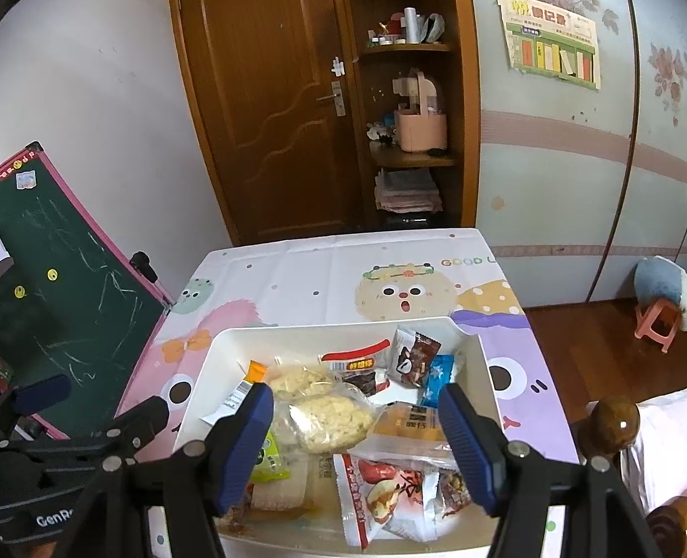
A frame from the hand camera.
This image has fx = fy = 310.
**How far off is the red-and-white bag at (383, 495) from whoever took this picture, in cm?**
20.6

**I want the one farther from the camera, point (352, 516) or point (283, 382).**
point (283, 382)

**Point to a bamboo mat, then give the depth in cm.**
bamboo mat not visible

